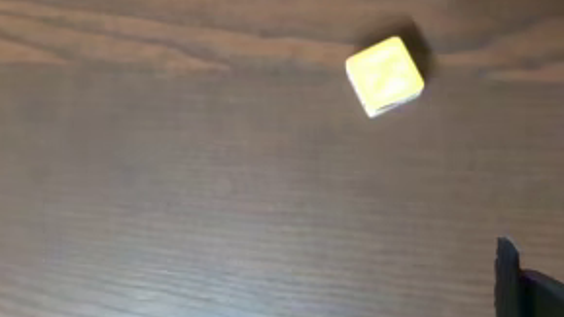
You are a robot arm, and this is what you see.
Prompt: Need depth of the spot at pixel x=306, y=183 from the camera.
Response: about 36.9 centimeters

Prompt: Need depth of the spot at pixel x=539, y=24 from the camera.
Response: about 36.3 centimeters

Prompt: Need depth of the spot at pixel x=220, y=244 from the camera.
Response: about 37.1 centimeters

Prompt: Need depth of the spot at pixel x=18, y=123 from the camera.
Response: about 39.1 centimeters

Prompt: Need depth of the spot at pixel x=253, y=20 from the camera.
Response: about 37.9 centimeters

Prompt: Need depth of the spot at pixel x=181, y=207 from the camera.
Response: about 37.5 centimeters

